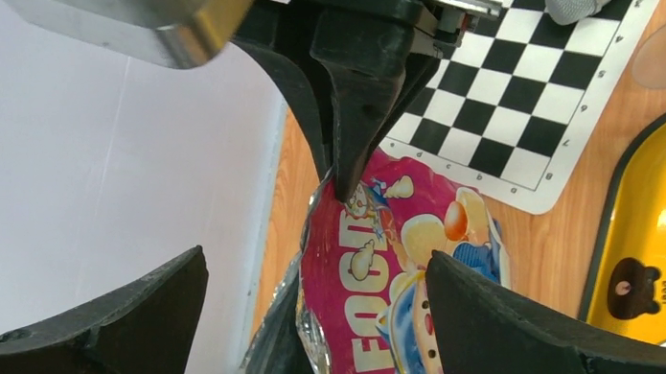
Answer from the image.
<question>camera to the foil-lined bag at [412, 214] distance pls</question>
<answer>247 mm</answer>
<question>Estimate how far from the lens the bear logo is.</question>
<answer>331 mm</answer>
<question>Between the foil-lined bag at [412, 214] and the bear logo at [630, 300], how far is it?</question>
<answer>224 mm</answer>
<question>wondering how long the bear logo is</question>
<answer>48 mm</answer>
